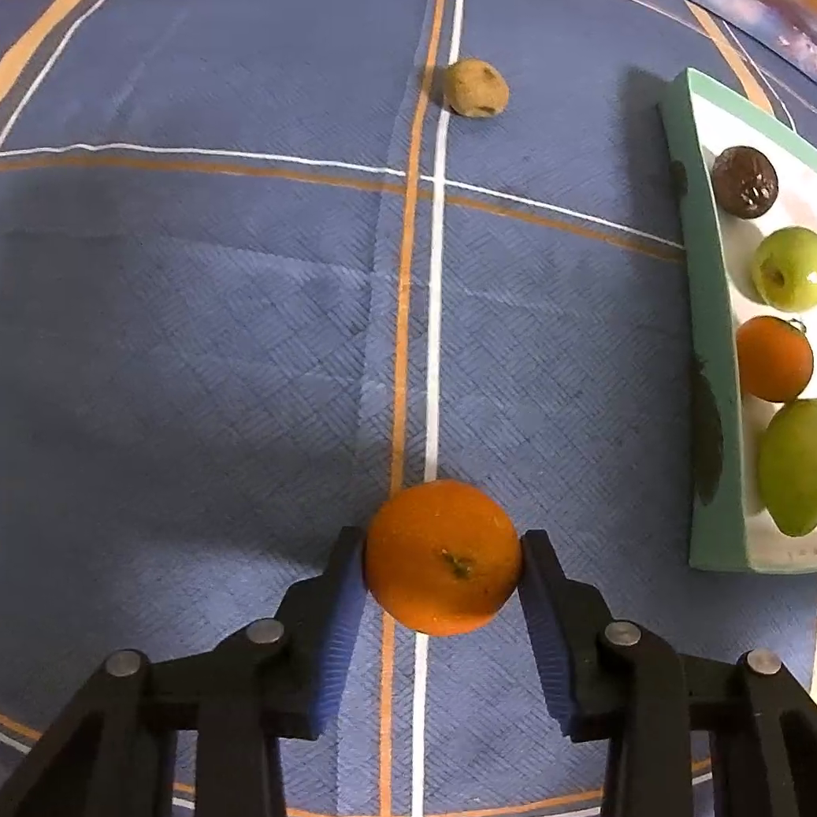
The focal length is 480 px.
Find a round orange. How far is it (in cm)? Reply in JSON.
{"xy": [444, 549], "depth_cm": 10.2}
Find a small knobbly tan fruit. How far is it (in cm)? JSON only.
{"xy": [475, 90], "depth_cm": 14.9}
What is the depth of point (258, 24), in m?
0.15
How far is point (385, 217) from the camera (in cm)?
14.8
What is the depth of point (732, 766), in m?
0.05
